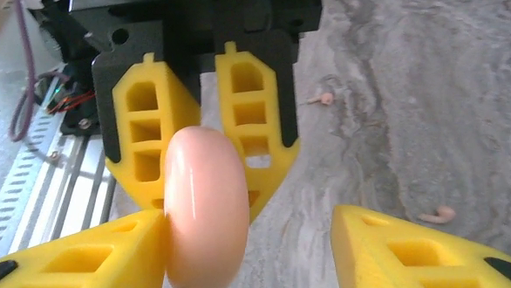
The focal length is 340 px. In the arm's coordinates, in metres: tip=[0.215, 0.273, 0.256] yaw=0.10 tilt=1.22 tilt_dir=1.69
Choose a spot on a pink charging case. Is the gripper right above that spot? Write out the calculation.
Pink charging case: at (206, 225)
Where the gripper would land: (250, 223)
Gap right in the picture ≈ -0.011 m
Gap up in the picture ≈ -0.005 m
Picture right, in the arm's axes = (cos(yaw), sin(yaw)) = (cos(0.10), sin(0.10)) = (0.995, 0.100)
Picture up, in the arm's axes = (-sin(yaw), cos(yaw)) = (-0.100, 0.995)
Move = gap right · picture right + gap up · picture up = -0.011 · (0.995, 0.100) + (-0.005) · (-0.100, 0.995) = (-0.010, -0.006) m
Goal = tip + move = (0.215, 0.273) + (-0.010, -0.006) = (0.205, 0.267) m
Length of the move = √((-0.010)² + (-0.006)²) = 0.012 m
Lined up (within 0.02 m)? 0.012 < 0.02, so yes
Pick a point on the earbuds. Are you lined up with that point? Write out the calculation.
Earbuds: at (439, 215)
Where the gripper would land: (250, 223)
Gap right in the picture ≈ 0.171 m
Gap up in the picture ≈ 0.101 m
Picture right, in the arm's axes = (cos(yaw), sin(yaw)) = (cos(0.10), sin(0.10)) = (0.995, 0.100)
Picture up, in the arm's axes = (-sin(yaw), cos(yaw)) = (-0.100, 0.995)
Move = gap right · picture right + gap up · picture up = 0.171 · (0.995, 0.100) + 0.101 · (-0.100, 0.995) = (0.160, 0.118) m
Goal = tip + move = (0.215, 0.273) + (0.160, 0.118) = (0.375, 0.391) m
Length of the move = √(0.160² + 0.118²) = 0.199 m
Lined up (within 0.02 m)? 0.199 ≥ 0.02, so no
